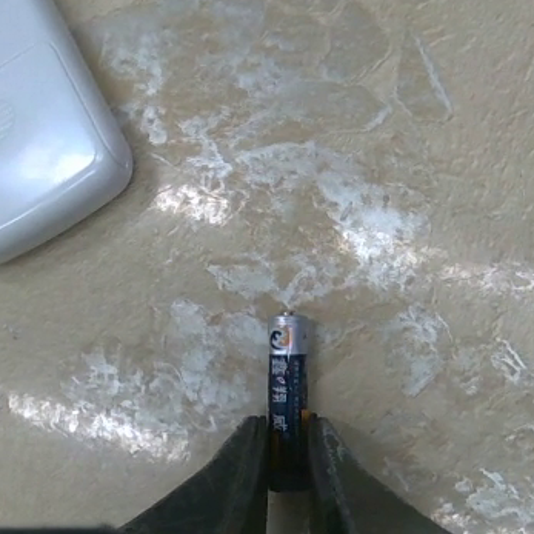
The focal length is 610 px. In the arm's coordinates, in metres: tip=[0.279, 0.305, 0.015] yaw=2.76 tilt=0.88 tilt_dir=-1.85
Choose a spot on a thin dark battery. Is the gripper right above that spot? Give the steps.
Thin dark battery: at (288, 363)
Where the gripper would land: (286, 431)
Error right in the image ≈ 0.001 m
Error up in the image ≈ 0.017 m
Image right, in the arm's axes = (cos(yaw), sin(yaw)) = (cos(2.76), sin(2.76)) = (-0.928, 0.372)
Image up, in the arm's axes = (-sin(yaw), cos(yaw)) = (-0.372, -0.928)
Move = error right × image right + error up × image up = 0.001 × (-0.928, 0.372) + 0.017 × (-0.372, -0.928) = (-0.007, -0.015) m
Target = tip + move = (0.279, 0.305) + (-0.007, -0.015) = (0.272, 0.290) m
Length of the move = √((-0.007)² + (-0.015)²) = 0.017 m
Lined up (within 0.02 m)? 0.017 < 0.02, so yes
